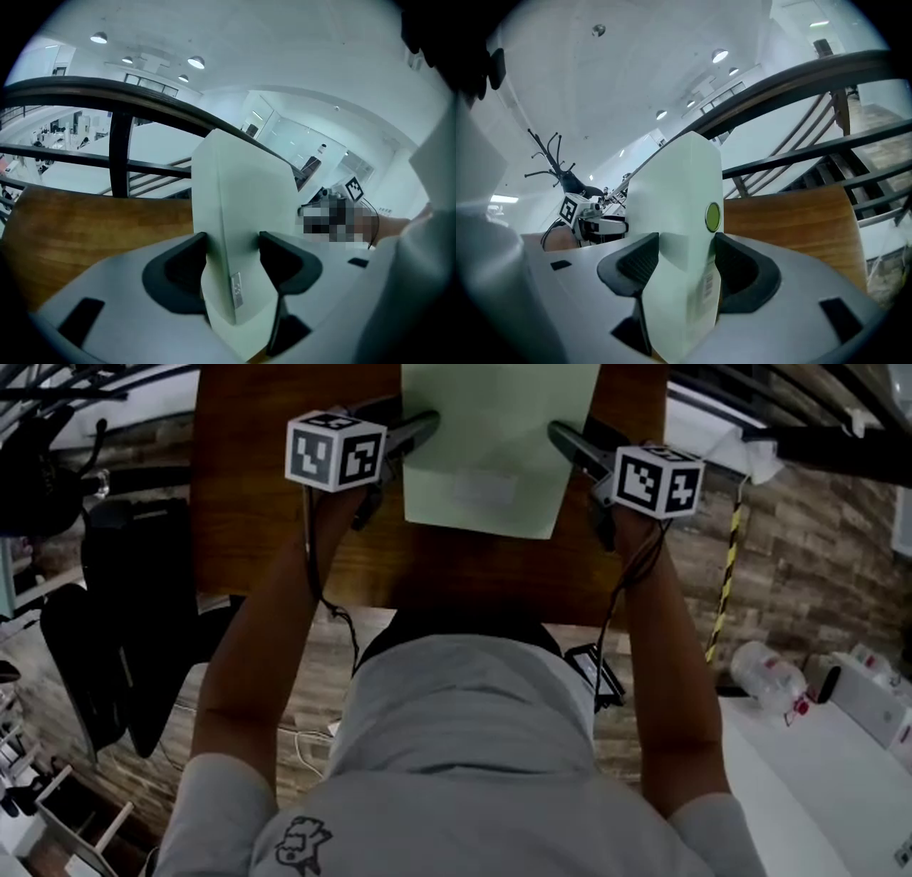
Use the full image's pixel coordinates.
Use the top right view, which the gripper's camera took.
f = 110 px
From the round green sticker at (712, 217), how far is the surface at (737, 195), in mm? Around 2479 mm
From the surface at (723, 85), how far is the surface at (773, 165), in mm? Around 7246 mm
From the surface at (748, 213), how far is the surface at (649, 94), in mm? Around 5355 mm
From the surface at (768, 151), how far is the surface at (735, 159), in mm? Around 591 mm
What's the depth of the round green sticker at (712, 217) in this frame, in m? Around 0.103 m
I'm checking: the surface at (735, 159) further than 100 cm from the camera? Yes
